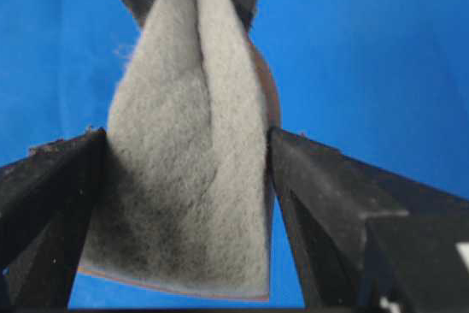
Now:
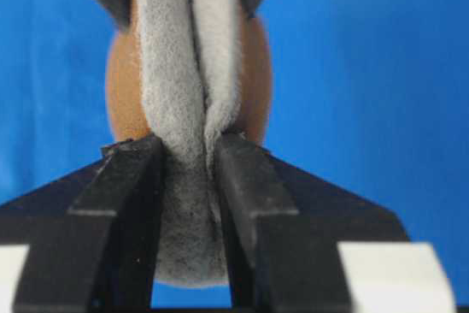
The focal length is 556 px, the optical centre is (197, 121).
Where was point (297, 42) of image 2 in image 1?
[309, 92]
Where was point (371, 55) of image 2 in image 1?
[378, 103]
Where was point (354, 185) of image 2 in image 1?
hidden
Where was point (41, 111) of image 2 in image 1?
hidden
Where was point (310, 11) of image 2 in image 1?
[320, 64]
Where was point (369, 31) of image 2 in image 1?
[376, 81]
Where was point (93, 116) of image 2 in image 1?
hidden
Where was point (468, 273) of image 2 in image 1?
out of view
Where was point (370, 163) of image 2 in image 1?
hidden
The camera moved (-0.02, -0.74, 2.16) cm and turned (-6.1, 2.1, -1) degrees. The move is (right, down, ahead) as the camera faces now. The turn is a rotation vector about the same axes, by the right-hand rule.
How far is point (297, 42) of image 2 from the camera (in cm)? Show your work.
In image 1: (309, 92)
Lens distortion: small
With the camera's turn undone = (309, 92) rotated by (6.1, -2.1, 1) degrees = (290, 34)
Disparity in y = 34 - 42 = -8 px, too small to triangulate
Estimated depth: about 30.6 cm
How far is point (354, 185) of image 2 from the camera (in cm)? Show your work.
In image 1: hidden, so can't triangulate
Estimated depth: about 27.7 cm
